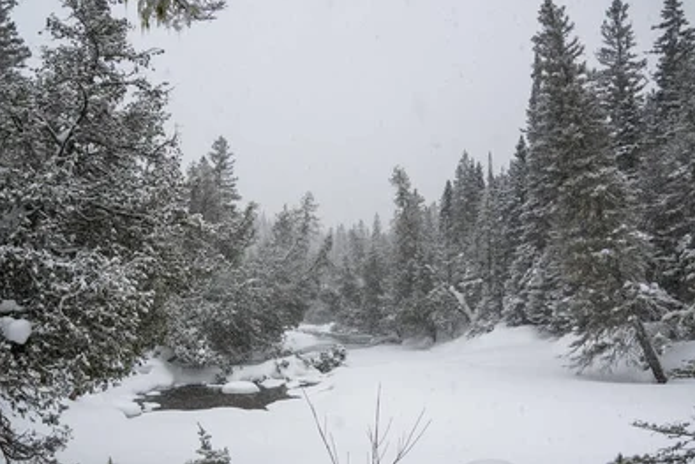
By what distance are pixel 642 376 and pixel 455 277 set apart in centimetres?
2832

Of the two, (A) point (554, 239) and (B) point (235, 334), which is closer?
(A) point (554, 239)

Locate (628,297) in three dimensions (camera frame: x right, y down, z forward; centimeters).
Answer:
(993, 244, 1765)

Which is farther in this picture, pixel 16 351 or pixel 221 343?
pixel 221 343

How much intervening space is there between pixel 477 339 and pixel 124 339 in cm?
3107

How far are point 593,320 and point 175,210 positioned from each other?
16.3 m

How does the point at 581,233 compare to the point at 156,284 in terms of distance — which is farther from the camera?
the point at 581,233

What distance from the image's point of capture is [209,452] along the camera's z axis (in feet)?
12.1

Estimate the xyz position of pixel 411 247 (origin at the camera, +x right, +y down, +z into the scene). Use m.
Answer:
(5.80, 1.68, 44.33)

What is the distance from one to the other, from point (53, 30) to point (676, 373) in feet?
35.4

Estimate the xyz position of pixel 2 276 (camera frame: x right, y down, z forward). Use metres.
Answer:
(-5.56, 0.71, 6.86)

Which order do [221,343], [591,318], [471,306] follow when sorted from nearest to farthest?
[591,318], [221,343], [471,306]

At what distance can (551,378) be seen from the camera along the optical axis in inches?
746

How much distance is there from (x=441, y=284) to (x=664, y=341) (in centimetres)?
2334

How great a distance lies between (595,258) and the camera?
18.5 meters

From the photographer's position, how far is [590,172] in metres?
19.2

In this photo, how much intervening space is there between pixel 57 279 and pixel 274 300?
2931cm

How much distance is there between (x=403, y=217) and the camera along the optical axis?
146ft

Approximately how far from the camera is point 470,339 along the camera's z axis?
36682mm

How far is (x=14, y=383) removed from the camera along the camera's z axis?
6.41 metres

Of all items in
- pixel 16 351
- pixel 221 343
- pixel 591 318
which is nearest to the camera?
pixel 16 351

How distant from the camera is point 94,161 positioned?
8878 millimetres

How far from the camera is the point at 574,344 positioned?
65.4ft
